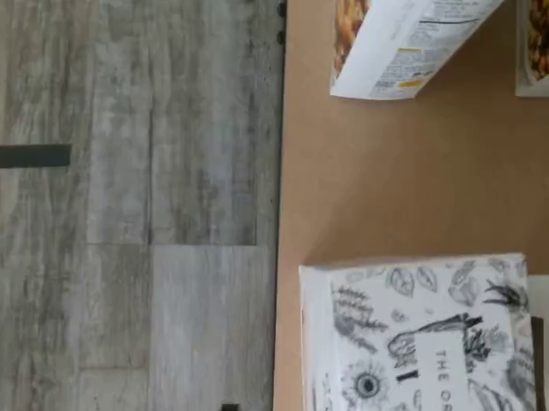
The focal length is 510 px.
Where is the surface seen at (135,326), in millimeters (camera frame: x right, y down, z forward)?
(-115, 88, 408)

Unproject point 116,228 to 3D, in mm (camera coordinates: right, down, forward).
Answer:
(-132, 11, 414)

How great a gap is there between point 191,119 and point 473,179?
22.4 centimetres

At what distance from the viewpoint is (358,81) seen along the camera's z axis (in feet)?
1.04

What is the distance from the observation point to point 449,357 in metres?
0.16

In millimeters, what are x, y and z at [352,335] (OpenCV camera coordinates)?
(22, 38, 162)

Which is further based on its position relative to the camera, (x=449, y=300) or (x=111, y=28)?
(x=111, y=28)

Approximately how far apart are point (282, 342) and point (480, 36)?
250 mm

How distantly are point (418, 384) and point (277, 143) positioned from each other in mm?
294

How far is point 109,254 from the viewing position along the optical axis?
412mm

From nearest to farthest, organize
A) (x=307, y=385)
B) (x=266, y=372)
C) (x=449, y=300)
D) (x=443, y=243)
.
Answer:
1. (x=449, y=300)
2. (x=307, y=385)
3. (x=443, y=243)
4. (x=266, y=372)

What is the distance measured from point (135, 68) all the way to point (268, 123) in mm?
118

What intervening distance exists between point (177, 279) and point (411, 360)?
0.28 meters

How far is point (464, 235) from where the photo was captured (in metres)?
0.35

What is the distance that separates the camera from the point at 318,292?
203mm

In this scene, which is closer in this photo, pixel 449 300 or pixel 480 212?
pixel 449 300

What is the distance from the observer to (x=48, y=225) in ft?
1.35

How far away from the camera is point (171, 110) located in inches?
16.76

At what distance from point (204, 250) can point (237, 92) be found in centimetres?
13.3

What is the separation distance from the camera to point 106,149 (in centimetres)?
42.0

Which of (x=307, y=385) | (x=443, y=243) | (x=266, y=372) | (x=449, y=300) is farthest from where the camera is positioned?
(x=266, y=372)

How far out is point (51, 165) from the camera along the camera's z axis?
41.8cm

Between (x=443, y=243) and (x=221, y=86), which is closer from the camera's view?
(x=443, y=243)
